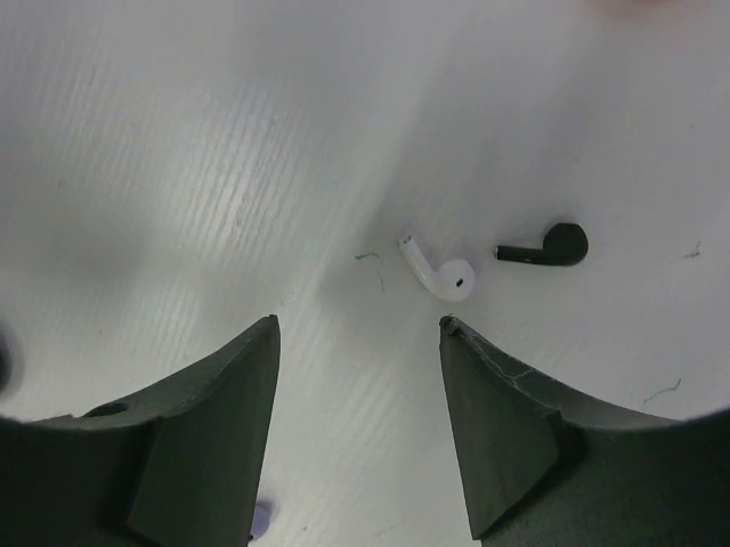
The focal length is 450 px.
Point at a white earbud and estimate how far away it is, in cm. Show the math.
Location: (439, 272)
Edge pixels: (405, 258), (472, 287)
Apparent size = sqrt((472 - 405)^2 + (287 - 258)^2) = 73 px
Actual size: about 2.9 cm
Depth = focal length * actual size / apparent size = 450 * 2.9 / 73 = 17.9 cm
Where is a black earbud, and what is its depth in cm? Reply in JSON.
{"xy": [548, 246], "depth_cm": 16.5}
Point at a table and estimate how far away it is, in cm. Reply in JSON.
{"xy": [229, 137], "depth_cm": 16.5}
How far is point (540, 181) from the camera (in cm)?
16.4
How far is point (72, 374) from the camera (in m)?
0.195
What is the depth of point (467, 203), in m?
0.168
